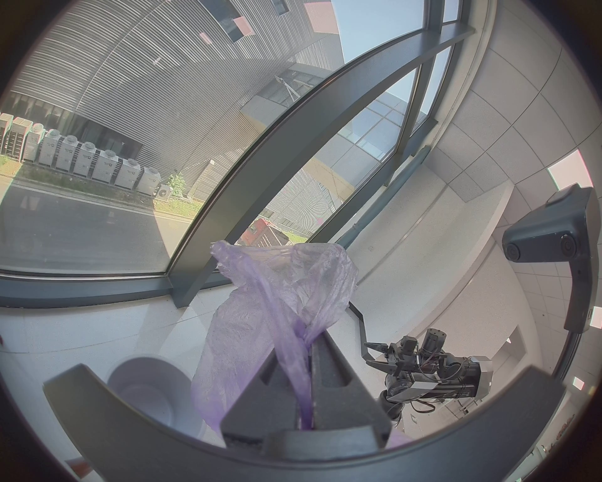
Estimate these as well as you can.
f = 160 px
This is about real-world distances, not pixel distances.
**Question:** Give an estimate of the distance between the spot at (214, 236) and the spot at (413, 214).
**Answer:** 3002 millimetres.

**Question:** Give an estimate of the distance between the spot at (217, 205) and the spot at (431, 172).
**Answer:** 3467 millimetres.

**Question:** Give an estimate of the distance between the spot at (361, 248) and the spot at (301, 140).
**Answer:** 2638 millimetres.

**Question:** Let me know the depth of the spot at (413, 214).
**Answer:** 2461 millimetres.

**Question:** Compare the depth of the spot at (361, 248) and the spot at (217, 205). Which is farther?
**Answer:** The spot at (361, 248).

**Question:** Give me the range from the camera to the spot at (431, 172).
**Answer:** 2375 millimetres.

**Question:** Depth to the spot at (301, 140), please.
**Answer:** 447 millimetres.

